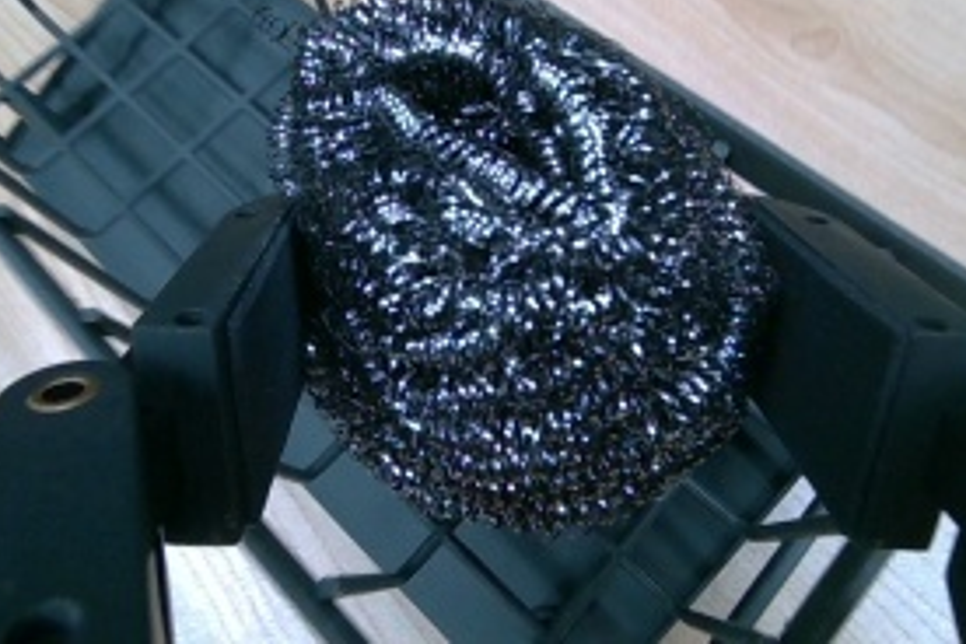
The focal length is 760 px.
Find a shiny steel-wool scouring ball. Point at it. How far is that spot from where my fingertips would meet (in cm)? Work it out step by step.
Where the fingertips would meet: pixel (520, 268), depth ≈ 11.2 cm
Shiny steel-wool scouring ball: pixel (540, 274), depth ≈ 7.5 cm
Forward = object depth - fingertip depth = 7.5 - 11.2 = -3.7 cm
Right of the fingertips ≈ -0.1 cm
Down from the fingertips ≈ -0.2 cm
Total distance = √(forward² + right² + down²) = √((-3.7)² + (-0.1)² + (-0.2)²) = 3.7 cm
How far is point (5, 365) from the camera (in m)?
0.220
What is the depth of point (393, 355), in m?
0.078
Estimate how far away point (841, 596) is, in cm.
7.6
